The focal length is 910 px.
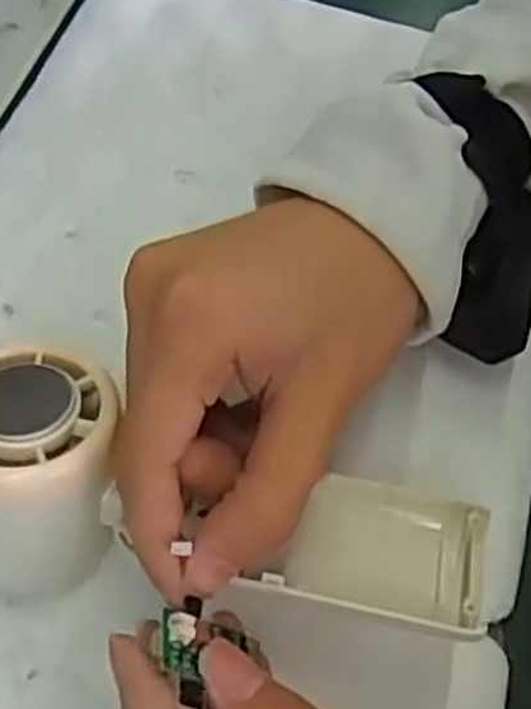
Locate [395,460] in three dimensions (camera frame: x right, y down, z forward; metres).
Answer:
(0.046, 0.036, 0.334)

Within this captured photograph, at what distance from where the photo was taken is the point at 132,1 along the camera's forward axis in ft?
1.432

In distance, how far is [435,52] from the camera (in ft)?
1.063

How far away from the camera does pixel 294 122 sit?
1.326ft

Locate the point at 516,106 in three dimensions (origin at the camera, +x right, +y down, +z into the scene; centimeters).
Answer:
(8.8, -8.7, 31.0)

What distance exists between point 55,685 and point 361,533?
10.4 cm

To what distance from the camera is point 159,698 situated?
0.780 ft

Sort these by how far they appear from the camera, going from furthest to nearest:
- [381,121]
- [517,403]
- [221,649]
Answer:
[517,403]
[381,121]
[221,649]

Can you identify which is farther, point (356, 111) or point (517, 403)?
point (517, 403)

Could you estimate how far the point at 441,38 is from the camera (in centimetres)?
32.4

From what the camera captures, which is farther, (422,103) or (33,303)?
(33,303)

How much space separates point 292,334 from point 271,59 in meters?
0.217

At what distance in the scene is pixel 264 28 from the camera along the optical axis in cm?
43.1

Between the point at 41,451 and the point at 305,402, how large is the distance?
0.076 metres

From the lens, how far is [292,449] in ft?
0.820

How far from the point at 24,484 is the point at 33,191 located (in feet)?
0.535

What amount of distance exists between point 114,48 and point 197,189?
0.306ft

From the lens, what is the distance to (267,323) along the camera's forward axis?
9.67 inches

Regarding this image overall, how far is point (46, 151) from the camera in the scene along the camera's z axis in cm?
38.8

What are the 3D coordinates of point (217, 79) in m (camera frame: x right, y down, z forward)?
(-0.022, -0.130, 0.413)

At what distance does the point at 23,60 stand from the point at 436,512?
29.6cm

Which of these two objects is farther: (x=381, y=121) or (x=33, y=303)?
(x=33, y=303)

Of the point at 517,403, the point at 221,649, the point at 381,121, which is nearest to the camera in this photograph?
the point at 221,649
